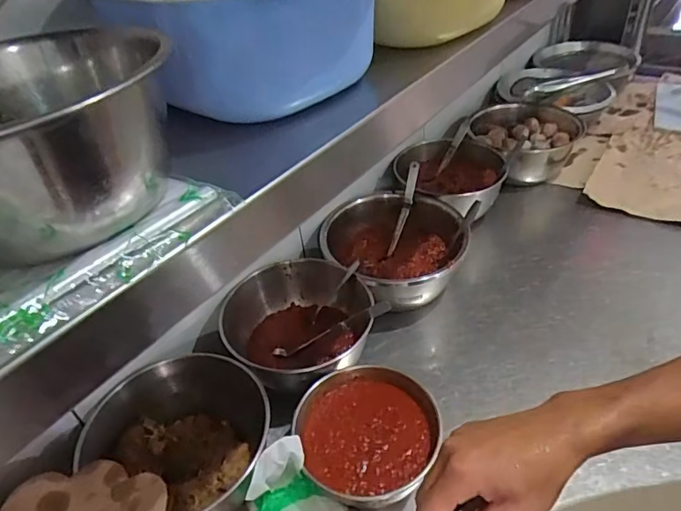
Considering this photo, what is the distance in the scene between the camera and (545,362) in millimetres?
699

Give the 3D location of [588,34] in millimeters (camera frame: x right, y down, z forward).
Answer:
(746, -663, 1487)

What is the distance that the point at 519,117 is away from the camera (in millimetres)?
1137

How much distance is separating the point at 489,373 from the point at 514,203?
0.44m

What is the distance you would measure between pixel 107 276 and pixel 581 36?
1611 mm

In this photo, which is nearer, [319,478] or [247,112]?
[247,112]

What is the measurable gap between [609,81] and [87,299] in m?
1.34

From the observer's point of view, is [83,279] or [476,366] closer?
[83,279]

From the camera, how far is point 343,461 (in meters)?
0.55

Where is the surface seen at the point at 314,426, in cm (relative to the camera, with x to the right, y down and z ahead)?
(-3.1, 20.4, 58.9)

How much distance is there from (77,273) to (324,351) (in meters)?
0.52

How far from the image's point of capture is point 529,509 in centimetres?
35.6

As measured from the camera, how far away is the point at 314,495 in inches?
20.88

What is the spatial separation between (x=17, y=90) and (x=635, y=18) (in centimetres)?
165.5

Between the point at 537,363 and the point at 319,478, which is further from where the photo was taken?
the point at 537,363

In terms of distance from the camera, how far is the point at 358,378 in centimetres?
62.9

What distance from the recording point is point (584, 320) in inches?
29.66

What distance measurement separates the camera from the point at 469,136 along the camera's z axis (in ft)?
3.34

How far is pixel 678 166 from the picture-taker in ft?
3.48

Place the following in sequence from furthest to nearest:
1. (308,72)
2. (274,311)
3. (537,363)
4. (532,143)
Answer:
(532,143), (274,311), (537,363), (308,72)

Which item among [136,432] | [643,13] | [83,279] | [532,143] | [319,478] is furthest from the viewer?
[643,13]

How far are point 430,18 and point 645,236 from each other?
24.70 inches

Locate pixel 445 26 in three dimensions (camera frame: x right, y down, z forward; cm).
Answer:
(10.9, -23.8, 51.7)
